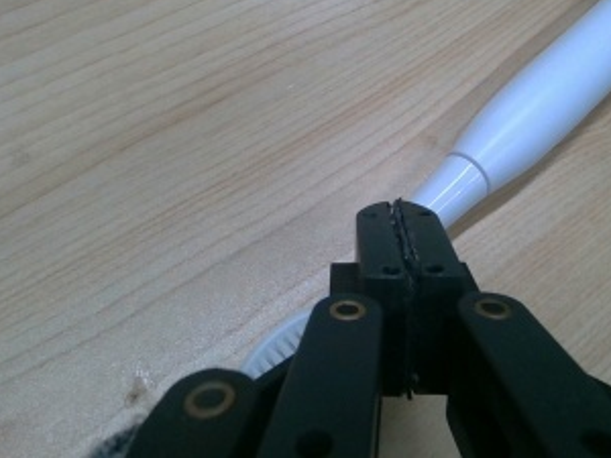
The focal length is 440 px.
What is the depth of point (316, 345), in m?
0.064
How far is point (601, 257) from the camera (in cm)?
13.4
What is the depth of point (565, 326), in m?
0.125
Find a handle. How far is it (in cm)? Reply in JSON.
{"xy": [565, 82], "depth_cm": 13.6}
